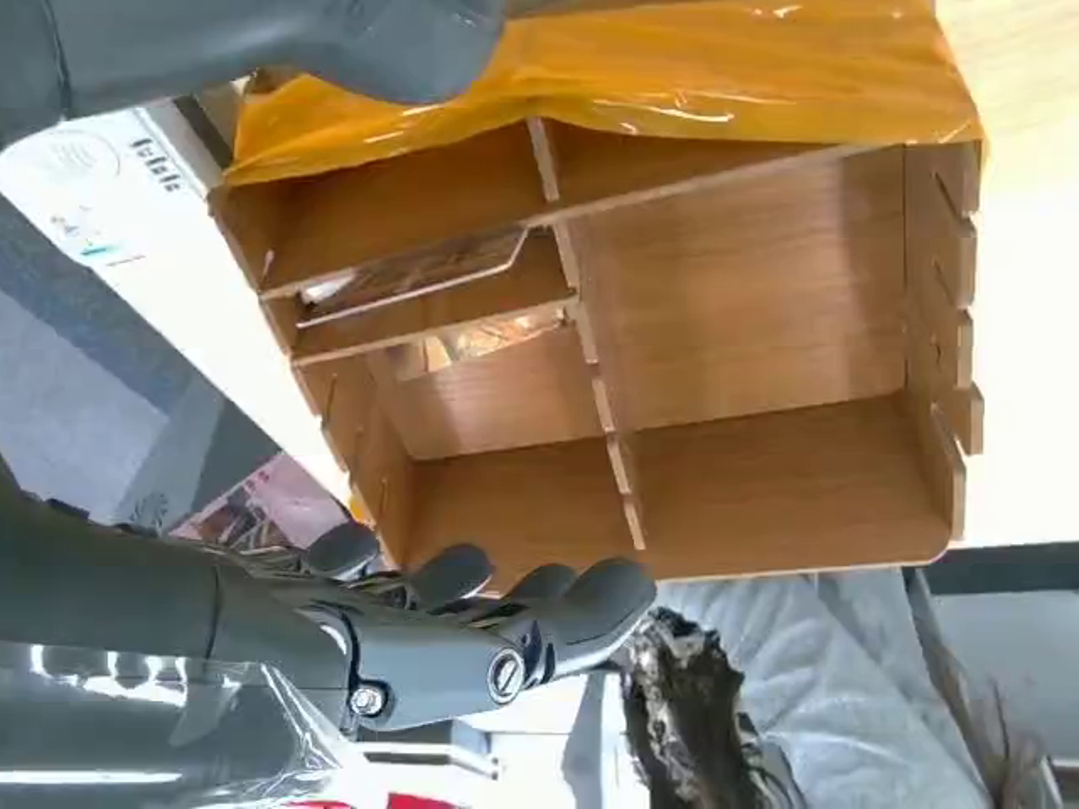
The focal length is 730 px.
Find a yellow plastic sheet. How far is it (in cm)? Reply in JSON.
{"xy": [661, 68], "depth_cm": 17.9}
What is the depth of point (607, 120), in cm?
18.3
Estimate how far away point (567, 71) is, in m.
0.183
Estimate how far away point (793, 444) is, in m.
0.262
